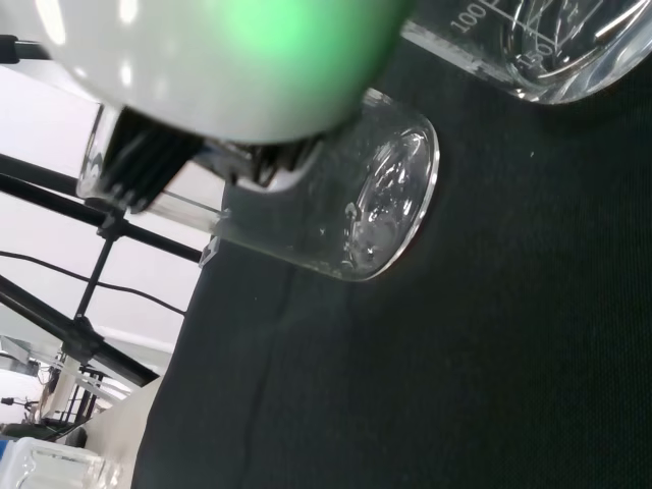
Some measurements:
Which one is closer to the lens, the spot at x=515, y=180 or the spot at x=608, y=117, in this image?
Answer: The spot at x=608, y=117
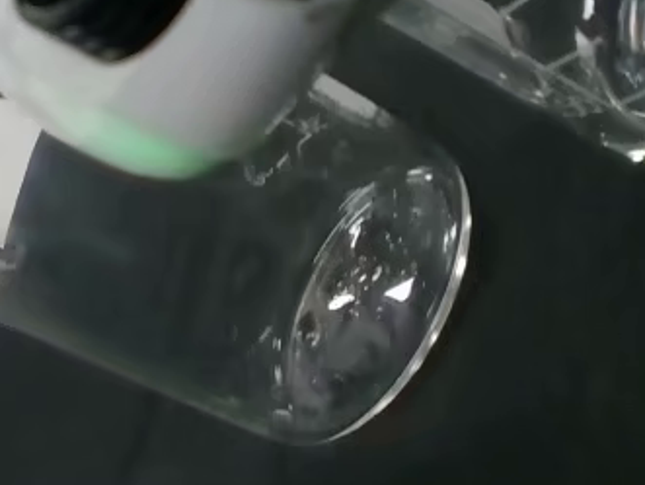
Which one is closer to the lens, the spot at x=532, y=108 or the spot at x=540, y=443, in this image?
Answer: The spot at x=540, y=443
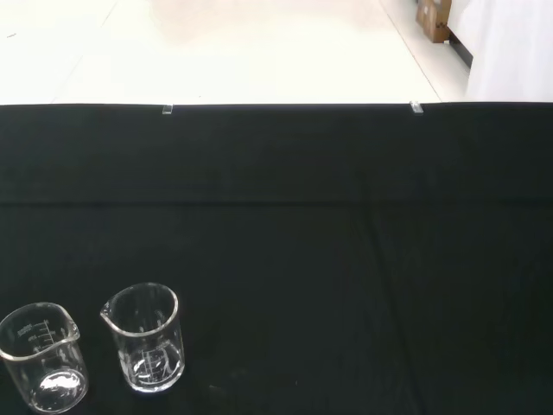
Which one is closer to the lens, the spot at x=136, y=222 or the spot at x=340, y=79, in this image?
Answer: The spot at x=136, y=222
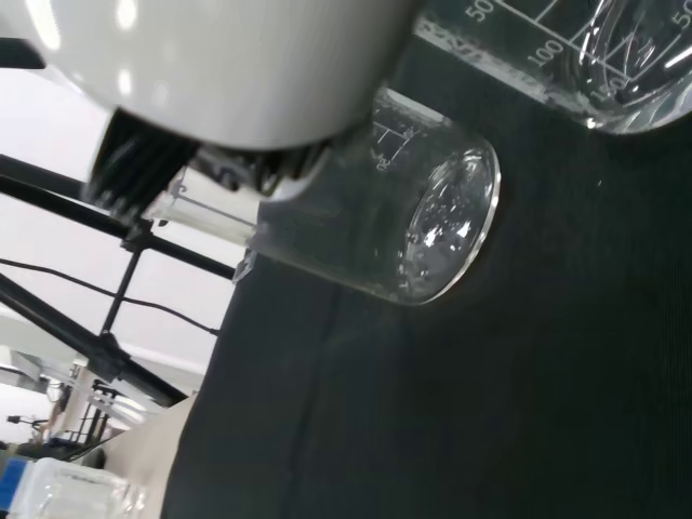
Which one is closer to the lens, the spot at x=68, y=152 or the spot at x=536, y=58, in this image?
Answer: The spot at x=536, y=58
